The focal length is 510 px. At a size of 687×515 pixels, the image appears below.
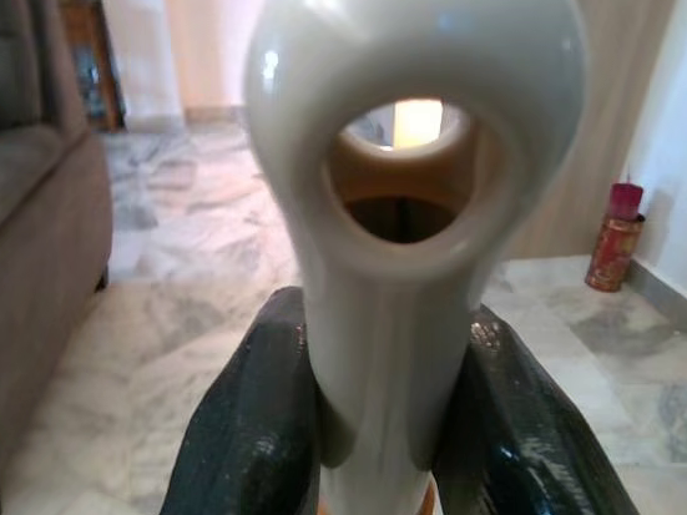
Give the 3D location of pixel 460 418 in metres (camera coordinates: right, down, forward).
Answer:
(0.017, 0.023, 0.072)

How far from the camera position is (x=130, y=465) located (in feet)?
3.072

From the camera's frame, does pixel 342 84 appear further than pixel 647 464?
No

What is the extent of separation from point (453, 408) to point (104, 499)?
0.998 metres

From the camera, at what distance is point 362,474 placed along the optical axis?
7.6cm

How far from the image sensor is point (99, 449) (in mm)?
967

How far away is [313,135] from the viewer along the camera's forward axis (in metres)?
0.064

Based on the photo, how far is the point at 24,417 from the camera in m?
0.887

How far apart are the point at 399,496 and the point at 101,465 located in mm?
1032

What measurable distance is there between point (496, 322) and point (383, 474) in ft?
0.095

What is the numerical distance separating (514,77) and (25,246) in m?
1.004

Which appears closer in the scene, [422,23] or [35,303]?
[422,23]

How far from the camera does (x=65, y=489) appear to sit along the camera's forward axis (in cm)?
89.3

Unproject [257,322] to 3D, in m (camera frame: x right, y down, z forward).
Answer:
(-0.013, 0.010, 0.079)

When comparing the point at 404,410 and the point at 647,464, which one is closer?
the point at 404,410

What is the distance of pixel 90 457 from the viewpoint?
0.952m

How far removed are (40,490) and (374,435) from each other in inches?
41.82

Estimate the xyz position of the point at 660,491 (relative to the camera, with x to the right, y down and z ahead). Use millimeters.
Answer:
(566, 419, 908)

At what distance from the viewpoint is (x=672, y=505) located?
2.908 ft

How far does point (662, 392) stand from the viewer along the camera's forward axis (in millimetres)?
1128

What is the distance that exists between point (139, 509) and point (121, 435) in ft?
0.601
